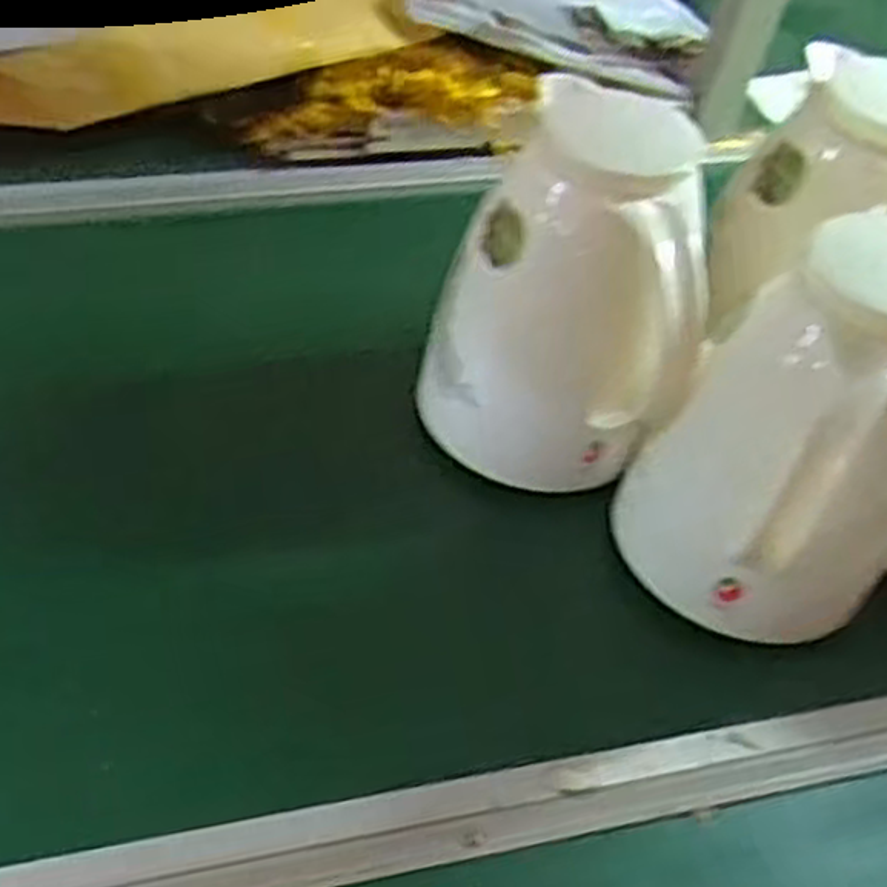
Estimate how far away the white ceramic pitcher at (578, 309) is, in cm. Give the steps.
Opposite edges: (646, 95), (512, 489)
True span ≈ 23.9 cm
Span in the image = √((646 - 512)² + (489 - 95)²) = 416 px
Focal length ≈ 1110 px
Depth = focal length × true span / span in the image = 1110 × 23.9 / 416 = 63.8 cm
